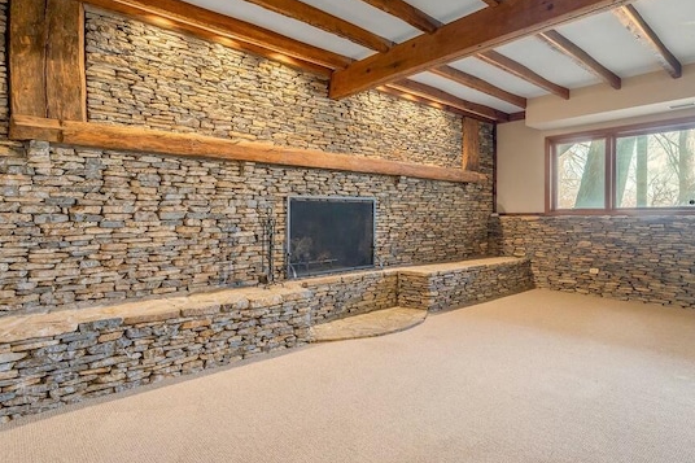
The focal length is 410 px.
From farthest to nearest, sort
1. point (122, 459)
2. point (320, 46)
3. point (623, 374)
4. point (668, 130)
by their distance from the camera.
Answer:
1. point (668, 130)
2. point (320, 46)
3. point (623, 374)
4. point (122, 459)

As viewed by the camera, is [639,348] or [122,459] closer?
[122,459]

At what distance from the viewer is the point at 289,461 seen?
2.07 meters

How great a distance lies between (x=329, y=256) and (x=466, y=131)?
3367mm

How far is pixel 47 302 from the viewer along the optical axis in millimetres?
3279

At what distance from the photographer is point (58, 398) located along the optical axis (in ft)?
9.01

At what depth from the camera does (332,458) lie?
6.81ft

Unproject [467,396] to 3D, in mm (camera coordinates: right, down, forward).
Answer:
(810, 1105, 2714)

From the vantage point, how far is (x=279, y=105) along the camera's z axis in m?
4.52

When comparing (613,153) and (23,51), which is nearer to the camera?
(23,51)

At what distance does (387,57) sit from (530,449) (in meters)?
3.65

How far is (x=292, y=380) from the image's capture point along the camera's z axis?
3.05 meters

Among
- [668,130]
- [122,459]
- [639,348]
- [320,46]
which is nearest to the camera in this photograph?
[122,459]

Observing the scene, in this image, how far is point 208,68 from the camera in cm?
401

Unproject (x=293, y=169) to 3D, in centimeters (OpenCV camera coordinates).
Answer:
(-59, -70, 462)

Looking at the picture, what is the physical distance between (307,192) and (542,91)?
153 inches

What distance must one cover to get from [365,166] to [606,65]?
3.20m

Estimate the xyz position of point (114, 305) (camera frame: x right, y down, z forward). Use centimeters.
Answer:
(-183, 58, 338)

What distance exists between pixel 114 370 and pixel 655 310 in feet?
19.3

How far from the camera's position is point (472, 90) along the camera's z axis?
223 inches

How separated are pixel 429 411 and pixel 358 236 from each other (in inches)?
117

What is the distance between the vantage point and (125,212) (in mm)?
3581

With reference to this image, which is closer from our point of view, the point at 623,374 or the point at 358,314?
the point at 623,374
